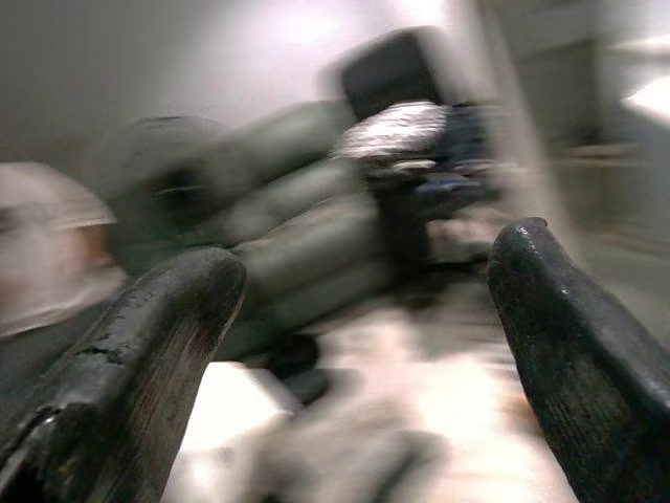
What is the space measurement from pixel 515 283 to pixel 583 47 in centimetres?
87.8

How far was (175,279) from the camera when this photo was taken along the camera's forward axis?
7.6 cm

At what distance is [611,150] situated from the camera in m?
0.744

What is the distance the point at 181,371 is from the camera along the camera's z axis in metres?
0.074

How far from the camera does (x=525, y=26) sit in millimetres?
753

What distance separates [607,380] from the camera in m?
0.060

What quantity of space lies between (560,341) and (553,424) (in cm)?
1.5

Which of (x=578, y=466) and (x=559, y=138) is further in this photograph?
(x=559, y=138)

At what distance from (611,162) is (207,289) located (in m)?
0.876

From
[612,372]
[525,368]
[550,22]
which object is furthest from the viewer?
[550,22]

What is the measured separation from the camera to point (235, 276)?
0.093 meters

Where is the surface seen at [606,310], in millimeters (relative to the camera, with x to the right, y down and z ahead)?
(43, 10, 66)

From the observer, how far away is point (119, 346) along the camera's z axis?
6.1 cm

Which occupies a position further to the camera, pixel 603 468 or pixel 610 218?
pixel 610 218

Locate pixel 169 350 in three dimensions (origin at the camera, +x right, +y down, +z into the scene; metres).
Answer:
(-0.027, 0.018, 0.070)

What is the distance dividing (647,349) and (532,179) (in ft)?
2.779

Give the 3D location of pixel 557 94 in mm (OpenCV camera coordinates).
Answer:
(416, -277, 779)

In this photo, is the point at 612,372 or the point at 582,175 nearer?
the point at 612,372

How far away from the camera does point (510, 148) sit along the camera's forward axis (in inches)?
32.57

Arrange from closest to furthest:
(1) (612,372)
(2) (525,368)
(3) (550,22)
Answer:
(1) (612,372)
(2) (525,368)
(3) (550,22)

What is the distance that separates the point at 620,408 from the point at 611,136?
86.4 centimetres

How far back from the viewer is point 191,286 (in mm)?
77
